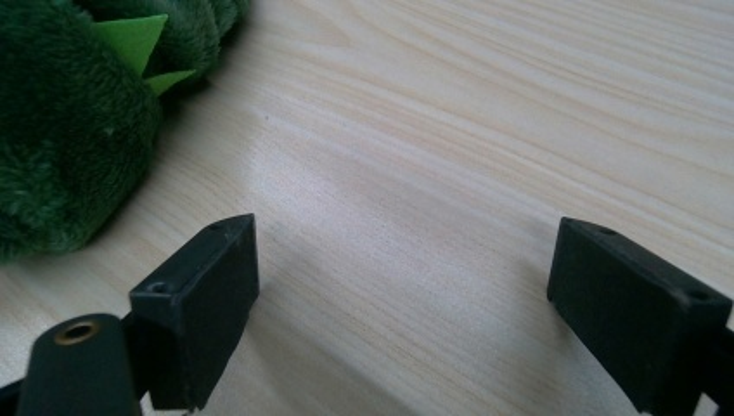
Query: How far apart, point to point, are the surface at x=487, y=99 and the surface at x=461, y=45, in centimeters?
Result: 3.0 cm
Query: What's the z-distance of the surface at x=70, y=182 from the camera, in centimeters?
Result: 9.7 cm
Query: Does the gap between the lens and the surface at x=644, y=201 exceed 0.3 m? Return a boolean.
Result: False
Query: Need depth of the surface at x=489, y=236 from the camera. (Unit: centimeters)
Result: 11.2 cm
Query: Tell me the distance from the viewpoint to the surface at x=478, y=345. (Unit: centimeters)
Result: 9.6 cm
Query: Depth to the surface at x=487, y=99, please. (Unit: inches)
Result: 5.4 in
